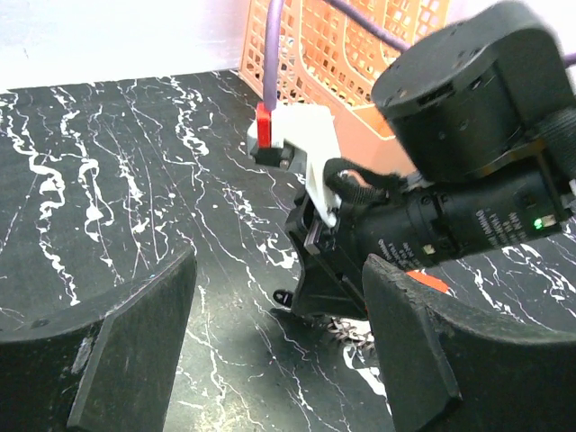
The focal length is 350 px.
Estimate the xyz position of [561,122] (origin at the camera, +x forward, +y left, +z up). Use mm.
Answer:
(148, -119, 41)

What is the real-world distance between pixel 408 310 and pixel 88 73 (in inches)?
22.53

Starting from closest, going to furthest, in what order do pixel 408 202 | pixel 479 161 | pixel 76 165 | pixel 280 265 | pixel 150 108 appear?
1. pixel 479 161
2. pixel 408 202
3. pixel 280 265
4. pixel 76 165
5. pixel 150 108

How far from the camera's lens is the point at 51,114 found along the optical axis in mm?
437

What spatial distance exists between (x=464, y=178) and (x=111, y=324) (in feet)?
0.531

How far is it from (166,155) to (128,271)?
170mm

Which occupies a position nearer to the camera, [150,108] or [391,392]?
[391,392]

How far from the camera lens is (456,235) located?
0.191 m

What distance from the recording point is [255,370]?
28.2 centimetres

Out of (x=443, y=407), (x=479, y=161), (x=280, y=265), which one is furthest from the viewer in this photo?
(x=280, y=265)

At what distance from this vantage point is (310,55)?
0.570m

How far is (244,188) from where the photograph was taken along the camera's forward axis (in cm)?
42.2

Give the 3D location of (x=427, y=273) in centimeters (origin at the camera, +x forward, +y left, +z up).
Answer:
(39.2, -16.2, -6.1)

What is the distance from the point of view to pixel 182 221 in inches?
14.46

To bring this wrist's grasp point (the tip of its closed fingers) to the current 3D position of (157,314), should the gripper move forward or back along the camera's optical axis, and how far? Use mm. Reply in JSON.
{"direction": "back", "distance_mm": 45}

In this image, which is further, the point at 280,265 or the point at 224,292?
the point at 280,265

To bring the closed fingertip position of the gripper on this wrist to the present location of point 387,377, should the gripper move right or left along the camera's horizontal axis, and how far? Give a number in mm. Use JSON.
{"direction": "right", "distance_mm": 36}

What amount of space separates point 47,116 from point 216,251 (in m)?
0.288

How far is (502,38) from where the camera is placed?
13.2cm

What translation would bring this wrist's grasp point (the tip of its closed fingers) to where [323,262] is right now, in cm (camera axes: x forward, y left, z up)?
(8.2, -2.9, -1.0)

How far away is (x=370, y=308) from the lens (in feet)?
0.442

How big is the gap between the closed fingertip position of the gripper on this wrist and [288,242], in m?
0.231

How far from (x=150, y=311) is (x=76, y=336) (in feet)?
0.115

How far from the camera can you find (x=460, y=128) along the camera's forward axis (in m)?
0.151

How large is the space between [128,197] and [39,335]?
33.6cm

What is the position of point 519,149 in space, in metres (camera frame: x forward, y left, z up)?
(0.157, -0.107, 0.031)

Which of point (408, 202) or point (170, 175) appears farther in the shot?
point (170, 175)
